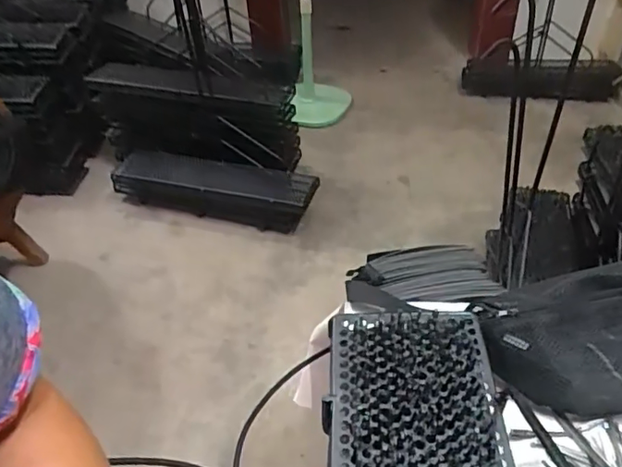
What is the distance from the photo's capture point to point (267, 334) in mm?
1325

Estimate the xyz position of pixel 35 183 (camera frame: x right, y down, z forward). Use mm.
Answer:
(-856, -156, 1778)

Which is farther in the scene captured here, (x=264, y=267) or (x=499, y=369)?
(x=264, y=267)

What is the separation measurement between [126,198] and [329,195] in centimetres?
63.6

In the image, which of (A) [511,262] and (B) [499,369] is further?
(A) [511,262]

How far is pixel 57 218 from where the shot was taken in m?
1.72

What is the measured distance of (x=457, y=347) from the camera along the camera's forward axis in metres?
0.49

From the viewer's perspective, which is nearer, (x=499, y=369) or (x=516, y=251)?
(x=499, y=369)

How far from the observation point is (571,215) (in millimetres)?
1306

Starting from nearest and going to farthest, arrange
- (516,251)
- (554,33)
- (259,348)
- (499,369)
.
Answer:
(499,369)
(516,251)
(259,348)
(554,33)

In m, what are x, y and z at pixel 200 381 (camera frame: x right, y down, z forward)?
(-0.255, 0.344, 1.277)

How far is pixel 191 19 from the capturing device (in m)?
1.51

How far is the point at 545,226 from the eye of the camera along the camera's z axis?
1.32 metres

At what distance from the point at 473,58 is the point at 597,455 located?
2.07 meters

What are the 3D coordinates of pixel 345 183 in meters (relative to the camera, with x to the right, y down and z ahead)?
(0.111, -0.160, 1.725)

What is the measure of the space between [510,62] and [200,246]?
1.51 metres

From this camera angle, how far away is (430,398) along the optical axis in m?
0.46

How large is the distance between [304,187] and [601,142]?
80.9 centimetres

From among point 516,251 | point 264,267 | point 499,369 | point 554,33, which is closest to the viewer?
point 499,369

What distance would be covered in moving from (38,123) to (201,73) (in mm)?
561

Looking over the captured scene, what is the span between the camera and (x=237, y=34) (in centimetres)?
208.2

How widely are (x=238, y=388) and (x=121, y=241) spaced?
2.061 ft

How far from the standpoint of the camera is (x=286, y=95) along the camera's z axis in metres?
1.58
